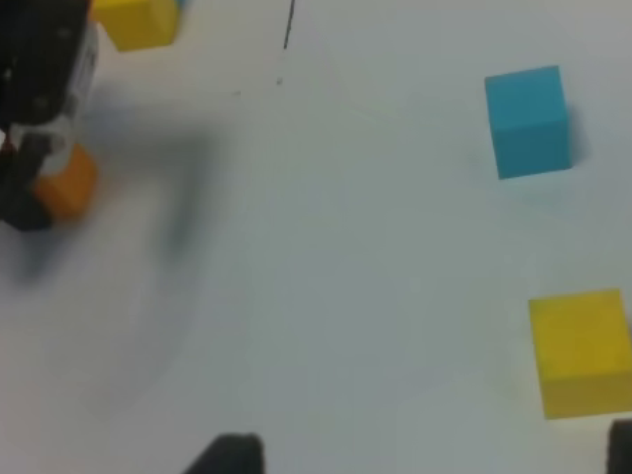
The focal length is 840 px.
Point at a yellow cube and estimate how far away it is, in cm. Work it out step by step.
Pixel: (585, 352)
Edge pixels: (578, 292), (592, 414)
Size in pixels = √((592 − 578)² + (414 − 292)²) = 123 px
True size ≈ 5.3 cm
Distance from the camera = focal length × true size ÷ size in pixels = 840 × 5.3 ÷ 123 = 36.2 cm
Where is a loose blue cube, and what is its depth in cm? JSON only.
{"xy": [529, 120], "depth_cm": 43.1}
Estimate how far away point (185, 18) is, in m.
0.61
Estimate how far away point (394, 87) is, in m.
0.52
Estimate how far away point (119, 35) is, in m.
0.57
